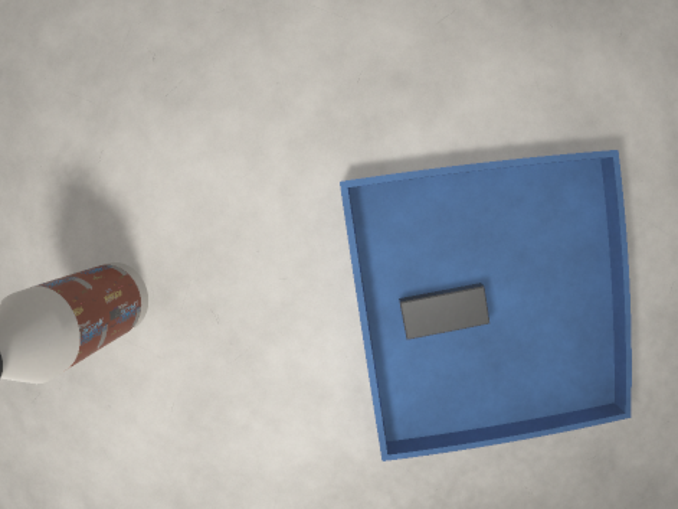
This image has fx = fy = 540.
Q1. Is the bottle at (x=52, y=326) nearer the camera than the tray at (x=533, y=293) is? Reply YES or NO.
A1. YES

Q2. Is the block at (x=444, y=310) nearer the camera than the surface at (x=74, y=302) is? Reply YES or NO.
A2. NO

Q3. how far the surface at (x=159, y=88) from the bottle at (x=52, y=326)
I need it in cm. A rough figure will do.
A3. Approximately 21 centimetres

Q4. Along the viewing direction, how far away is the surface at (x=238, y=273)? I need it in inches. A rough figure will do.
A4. Approximately 17 inches

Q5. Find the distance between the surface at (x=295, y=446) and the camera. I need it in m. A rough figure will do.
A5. Approximately 0.44 metres

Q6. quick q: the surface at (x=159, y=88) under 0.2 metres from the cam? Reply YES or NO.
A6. NO

